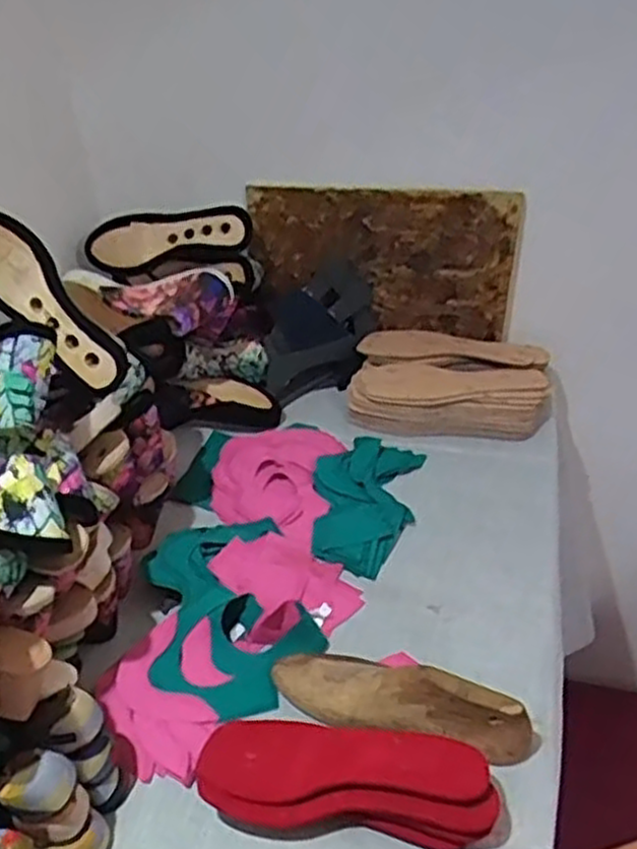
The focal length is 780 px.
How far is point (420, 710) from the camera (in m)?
0.697
